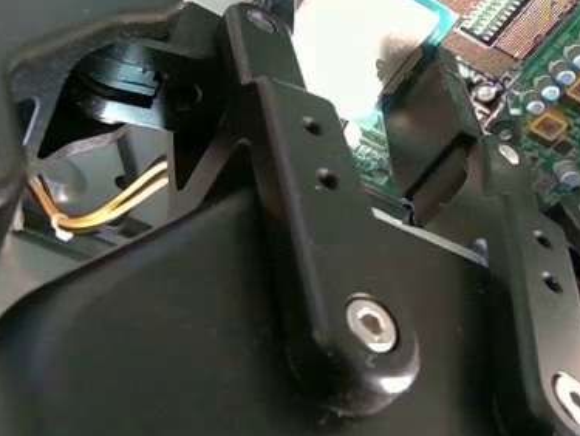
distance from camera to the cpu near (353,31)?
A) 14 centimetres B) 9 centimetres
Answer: A
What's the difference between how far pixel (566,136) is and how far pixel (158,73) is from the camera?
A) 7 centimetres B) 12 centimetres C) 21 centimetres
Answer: B
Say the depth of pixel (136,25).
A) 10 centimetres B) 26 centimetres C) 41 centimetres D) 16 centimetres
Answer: A
